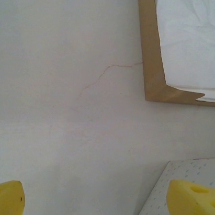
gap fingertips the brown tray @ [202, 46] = 302 millimetres
